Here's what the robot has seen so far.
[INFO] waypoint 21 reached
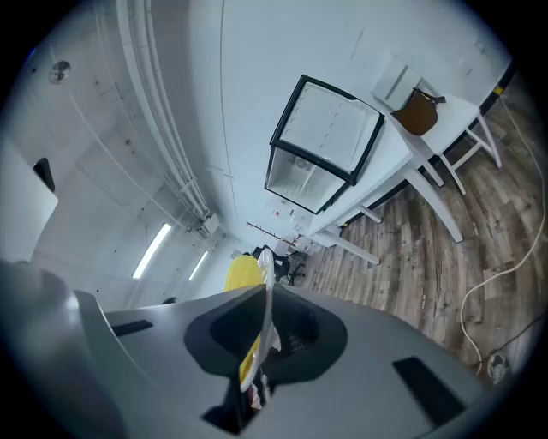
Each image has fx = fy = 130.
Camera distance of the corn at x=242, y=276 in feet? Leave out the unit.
0.5
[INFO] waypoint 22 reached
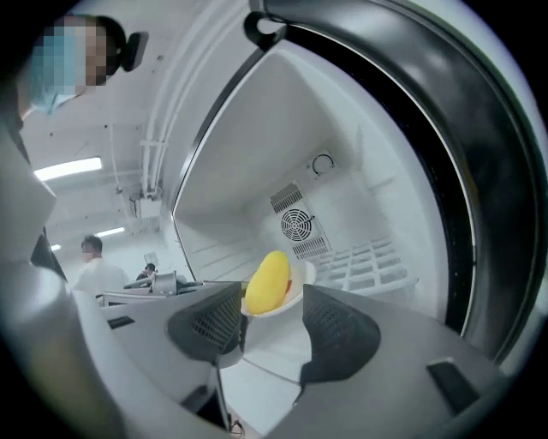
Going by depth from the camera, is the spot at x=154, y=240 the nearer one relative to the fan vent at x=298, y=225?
no
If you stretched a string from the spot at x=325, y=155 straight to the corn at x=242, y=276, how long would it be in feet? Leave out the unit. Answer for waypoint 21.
2.0
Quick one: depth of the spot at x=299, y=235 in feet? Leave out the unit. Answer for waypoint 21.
8.2
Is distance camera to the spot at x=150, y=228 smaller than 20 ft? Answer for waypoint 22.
yes
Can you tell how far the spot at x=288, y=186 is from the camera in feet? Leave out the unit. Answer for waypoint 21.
3.2
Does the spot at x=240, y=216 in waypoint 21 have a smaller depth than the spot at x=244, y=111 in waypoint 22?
no
